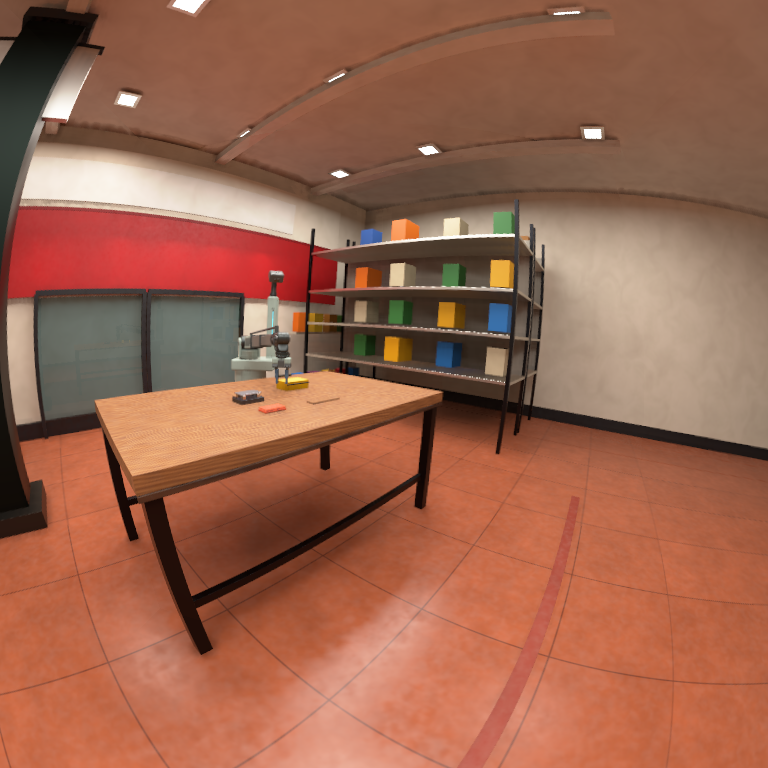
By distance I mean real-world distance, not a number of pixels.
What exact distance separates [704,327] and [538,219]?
2.94m

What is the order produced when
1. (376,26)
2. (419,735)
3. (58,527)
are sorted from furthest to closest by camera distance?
(376,26) → (58,527) → (419,735)

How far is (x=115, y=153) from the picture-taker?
2232 mm

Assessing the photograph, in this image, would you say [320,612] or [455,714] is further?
[320,612]

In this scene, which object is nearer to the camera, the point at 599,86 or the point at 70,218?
the point at 599,86

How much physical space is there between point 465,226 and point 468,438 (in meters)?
2.46

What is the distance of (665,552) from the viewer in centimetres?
136.1

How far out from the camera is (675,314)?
3229 mm

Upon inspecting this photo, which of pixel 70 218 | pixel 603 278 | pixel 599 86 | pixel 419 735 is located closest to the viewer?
pixel 419 735

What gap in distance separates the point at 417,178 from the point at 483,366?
3.03 meters

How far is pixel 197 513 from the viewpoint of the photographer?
175.0cm

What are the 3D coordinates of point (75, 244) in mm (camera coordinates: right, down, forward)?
(-3269, -1478, 2200)

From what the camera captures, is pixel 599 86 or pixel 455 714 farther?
pixel 599 86

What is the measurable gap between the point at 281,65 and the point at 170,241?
93.67 inches

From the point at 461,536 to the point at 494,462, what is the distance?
4.256ft

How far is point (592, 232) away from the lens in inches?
148.61

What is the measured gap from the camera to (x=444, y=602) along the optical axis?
49.62 inches

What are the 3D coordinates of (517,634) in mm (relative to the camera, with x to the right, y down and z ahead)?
(558, 1047, 1031)

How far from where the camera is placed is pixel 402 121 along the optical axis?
283.8cm

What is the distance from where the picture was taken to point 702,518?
5.251 ft

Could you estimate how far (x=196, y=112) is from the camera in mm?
2302

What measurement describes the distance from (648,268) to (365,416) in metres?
4.57

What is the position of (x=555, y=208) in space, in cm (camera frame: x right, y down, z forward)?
(256.9, -262.9, 402.8)
